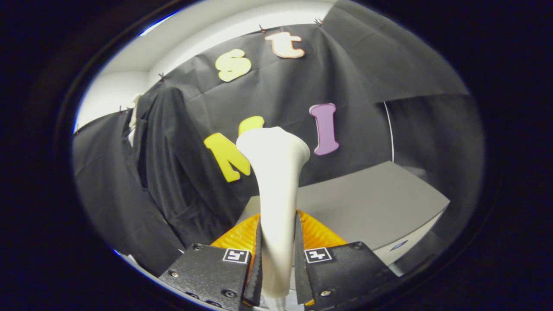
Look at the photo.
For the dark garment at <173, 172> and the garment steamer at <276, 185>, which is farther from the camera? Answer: Checking the dark garment at <173, 172> against the garment steamer at <276, 185>, the farther from the camera turns out to be the dark garment.
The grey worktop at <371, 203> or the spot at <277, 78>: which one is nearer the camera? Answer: Comparing the grey worktop at <371, 203> with the spot at <277, 78>, the nearer to the camera is the grey worktop at <371, 203>.
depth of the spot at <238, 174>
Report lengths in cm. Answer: Along the camera's viewing axis, the spot at <238, 174> is 74.0 centimetres out.
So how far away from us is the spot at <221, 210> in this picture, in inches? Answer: Measured from the camera, the spot at <221, 210> is 13.1 inches away.
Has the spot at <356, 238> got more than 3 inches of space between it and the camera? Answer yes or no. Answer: Yes.
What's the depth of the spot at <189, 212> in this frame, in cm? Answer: Along the camera's viewing axis, the spot at <189, 212> is 26.6 centimetres out.
